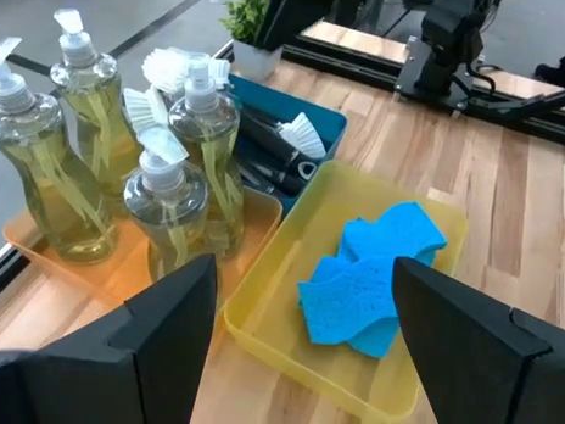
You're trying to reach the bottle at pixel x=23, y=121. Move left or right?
left
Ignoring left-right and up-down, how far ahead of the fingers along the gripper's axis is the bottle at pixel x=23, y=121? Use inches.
9
